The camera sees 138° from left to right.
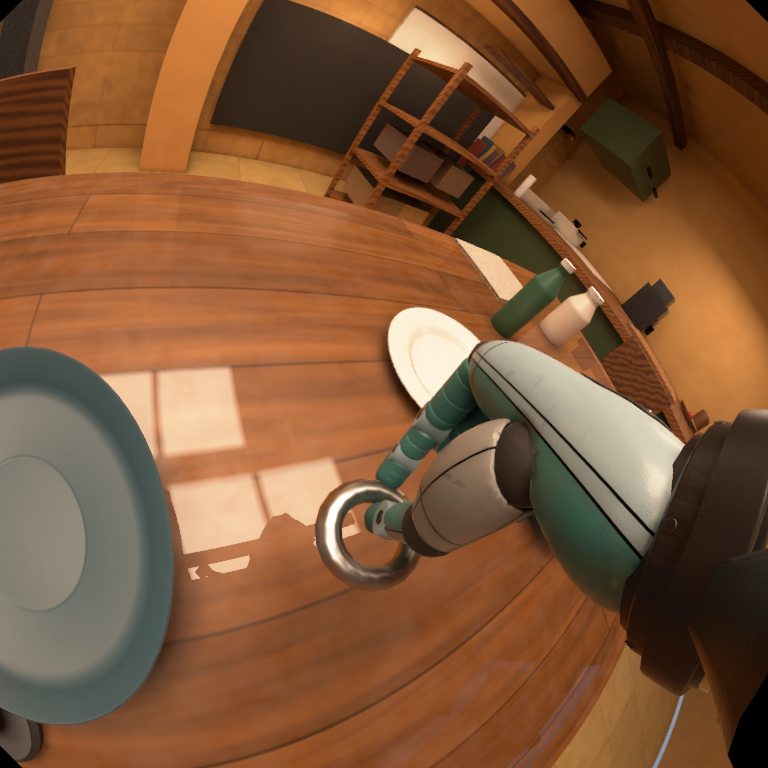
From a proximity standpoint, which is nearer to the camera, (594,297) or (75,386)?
(75,386)

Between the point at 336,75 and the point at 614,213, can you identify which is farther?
the point at 614,213

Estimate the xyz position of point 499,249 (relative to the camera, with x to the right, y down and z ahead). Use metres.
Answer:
(0.994, -1.158, 2.447)

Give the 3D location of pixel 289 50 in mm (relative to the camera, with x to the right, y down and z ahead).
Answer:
(-722, -2546, 1379)

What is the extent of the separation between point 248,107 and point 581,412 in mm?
3011

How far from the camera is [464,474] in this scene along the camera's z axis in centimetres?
8.8

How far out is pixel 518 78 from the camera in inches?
71.28

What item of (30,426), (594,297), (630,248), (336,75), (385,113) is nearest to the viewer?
(30,426)

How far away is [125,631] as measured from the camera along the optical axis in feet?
0.422

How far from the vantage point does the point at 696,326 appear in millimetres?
2318

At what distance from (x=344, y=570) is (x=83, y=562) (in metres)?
0.227

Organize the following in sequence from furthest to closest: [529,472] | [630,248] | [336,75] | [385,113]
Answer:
[630,248], [385,113], [336,75], [529,472]

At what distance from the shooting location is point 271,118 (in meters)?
1.891

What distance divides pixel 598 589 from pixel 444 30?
3448 mm

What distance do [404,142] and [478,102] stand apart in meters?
0.854

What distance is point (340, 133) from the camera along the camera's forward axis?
2.263 m

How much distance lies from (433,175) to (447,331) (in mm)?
2075

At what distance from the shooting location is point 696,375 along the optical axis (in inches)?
93.23

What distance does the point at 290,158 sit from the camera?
2.378 meters

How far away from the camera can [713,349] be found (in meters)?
2.166

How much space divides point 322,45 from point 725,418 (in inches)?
208.75

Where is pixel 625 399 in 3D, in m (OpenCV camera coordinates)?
(0.069, 0.004, 0.073)

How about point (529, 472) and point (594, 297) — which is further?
point (594, 297)
